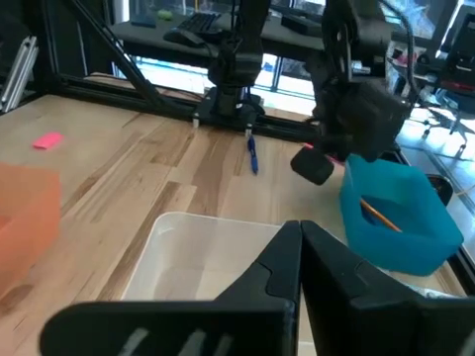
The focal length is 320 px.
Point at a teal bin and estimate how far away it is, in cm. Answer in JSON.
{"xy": [412, 251], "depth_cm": 39.2}
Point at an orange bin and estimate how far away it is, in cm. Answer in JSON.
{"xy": [3, 196], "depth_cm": 34.6}
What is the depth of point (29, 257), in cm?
30.1
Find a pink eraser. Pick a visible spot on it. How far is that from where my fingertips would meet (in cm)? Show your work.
Where the fingertips would meet: pixel (303, 233), depth ≈ 10.9 cm
Pink eraser: pixel (49, 139), depth ≈ 50.5 cm
Forward = object depth − fingertip depth = 50.5 − 10.9 = 39.6 cm
Right of the fingertips ≈ -36.4 cm
Down from the fingertips ≈ -8.0 cm
Total distance = √(forward² + right² + down²) = √(39.6² + (-36.4)² + (-8.0)²) = 54.4 cm
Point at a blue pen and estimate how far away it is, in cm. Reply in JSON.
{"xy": [251, 139], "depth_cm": 62.6}
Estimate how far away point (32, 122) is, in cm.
54.3
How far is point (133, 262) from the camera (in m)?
0.340
